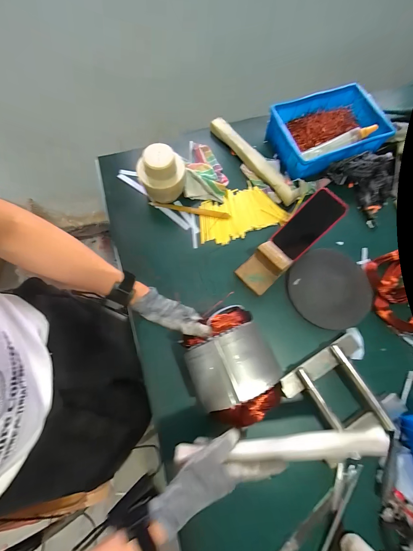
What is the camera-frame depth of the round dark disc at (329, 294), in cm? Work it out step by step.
Opposite edges: (286, 289), (372, 289)
Real size across the view ~ 20.3 cm
Apparent size = 372 - 286 = 86 px
Focal length ~ 240 px
Distance from the camera = focal length * real size / apparent size = 240 * 20.3 / 86 = 56.7 cm
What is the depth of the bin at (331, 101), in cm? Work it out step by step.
Opposite edges: (271, 149), (378, 106)
Real size across the view ~ 32.5 cm
Apparent size = sqrt((378 - 271)**2 + (149 - 106)**2) = 115 px
Distance from the camera = focal length * real size / apparent size = 240 * 32.5 / 115 = 67.8 cm
